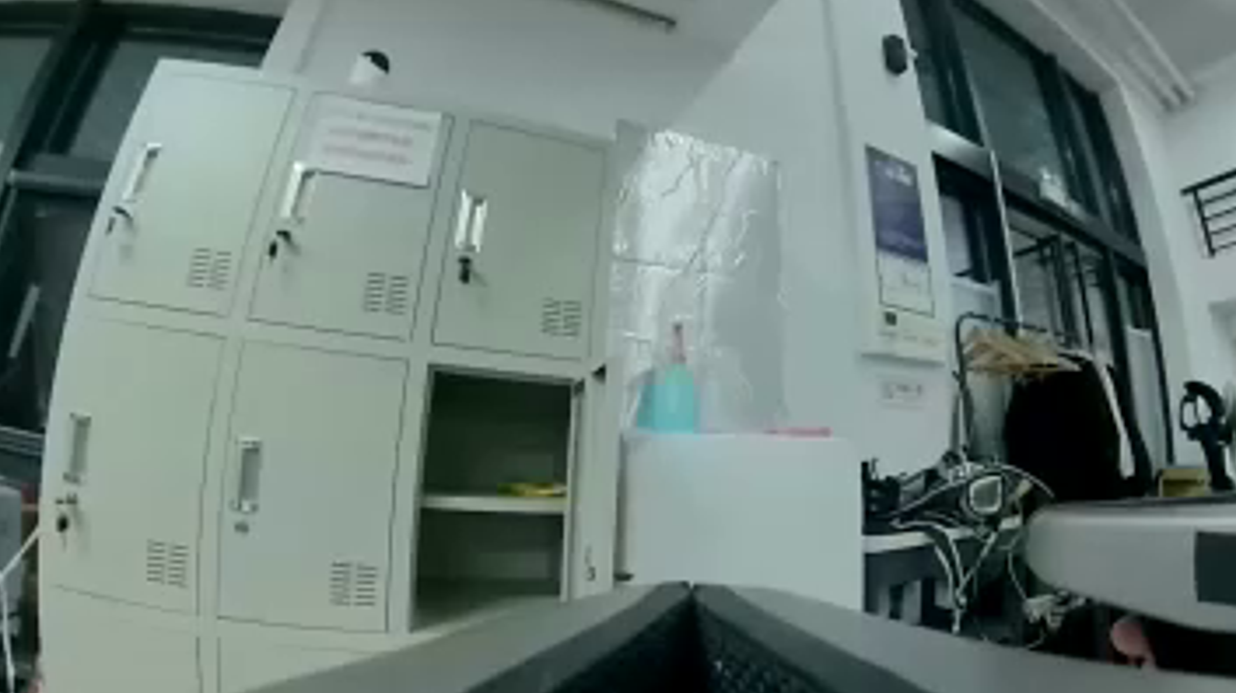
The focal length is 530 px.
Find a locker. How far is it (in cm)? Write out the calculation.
Pixel: (526, 215)
Edges: (449, 234), (592, 246)
Span in pixels = sqrt((592 - 449)^2 + (246 - 234)^2) = 144 px
Physical span: about 27.7 cm
Depth = focal length * physical span / span in pixels = 530 * 27.7 / 144 = 102.0 cm
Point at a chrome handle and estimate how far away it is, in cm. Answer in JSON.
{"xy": [246, 449], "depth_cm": 70.3}
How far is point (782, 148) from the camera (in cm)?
185.4
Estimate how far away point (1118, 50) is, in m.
3.68
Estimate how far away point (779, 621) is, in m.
0.09
